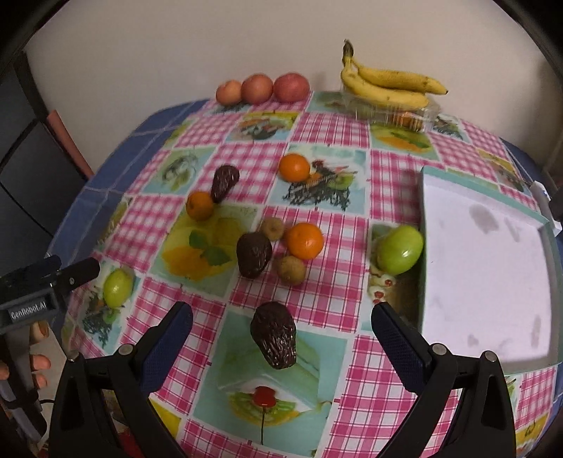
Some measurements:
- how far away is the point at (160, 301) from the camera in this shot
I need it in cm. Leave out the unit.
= 21.0
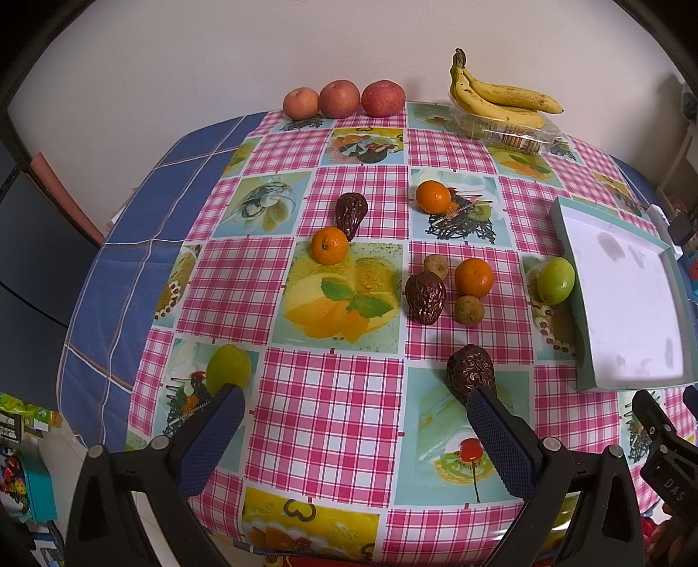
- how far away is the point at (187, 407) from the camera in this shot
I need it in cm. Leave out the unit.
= 21.3
